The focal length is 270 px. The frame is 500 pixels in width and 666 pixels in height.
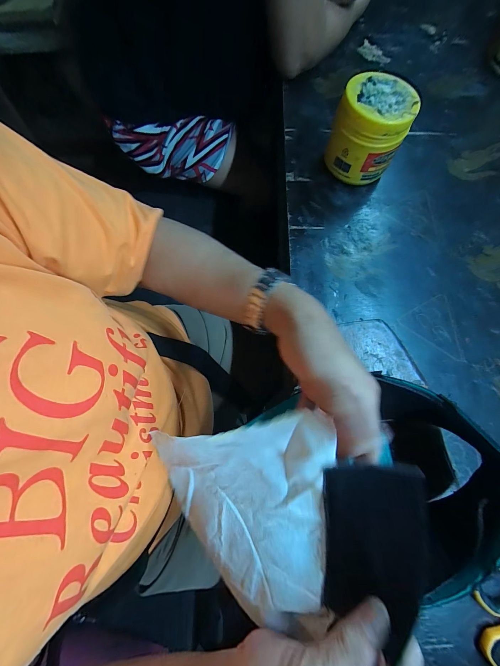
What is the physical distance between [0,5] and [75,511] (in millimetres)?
1554

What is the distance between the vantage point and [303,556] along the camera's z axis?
20.1 centimetres

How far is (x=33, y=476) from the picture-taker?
0.163 meters

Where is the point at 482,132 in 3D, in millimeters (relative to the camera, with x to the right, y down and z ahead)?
(364, -313, 416)

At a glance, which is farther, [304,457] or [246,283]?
[246,283]

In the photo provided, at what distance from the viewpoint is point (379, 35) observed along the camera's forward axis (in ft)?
1.493

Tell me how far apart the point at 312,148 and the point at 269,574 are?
1.717ft

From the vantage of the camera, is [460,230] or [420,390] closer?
[420,390]

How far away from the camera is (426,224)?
1.241ft

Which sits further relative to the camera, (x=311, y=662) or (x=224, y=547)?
(x=224, y=547)

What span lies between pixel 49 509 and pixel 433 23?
82.5 centimetres

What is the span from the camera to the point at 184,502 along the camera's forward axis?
0.874 ft

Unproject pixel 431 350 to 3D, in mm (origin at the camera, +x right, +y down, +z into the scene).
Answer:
(229, 22, 334)

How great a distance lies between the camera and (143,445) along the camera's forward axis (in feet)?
0.793

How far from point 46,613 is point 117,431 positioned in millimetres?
104

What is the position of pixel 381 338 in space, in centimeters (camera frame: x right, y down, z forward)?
(15.7, 0.7, 31.8)

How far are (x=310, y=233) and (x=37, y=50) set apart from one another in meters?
1.290

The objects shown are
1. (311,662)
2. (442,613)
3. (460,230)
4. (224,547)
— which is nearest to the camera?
(311,662)

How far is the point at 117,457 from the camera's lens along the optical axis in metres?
0.222

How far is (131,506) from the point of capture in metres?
0.237

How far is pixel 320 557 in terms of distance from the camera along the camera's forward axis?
19.6 centimetres

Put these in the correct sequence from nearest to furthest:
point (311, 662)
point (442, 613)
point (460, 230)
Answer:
point (311, 662) < point (442, 613) < point (460, 230)

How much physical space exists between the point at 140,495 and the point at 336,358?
21.6 cm
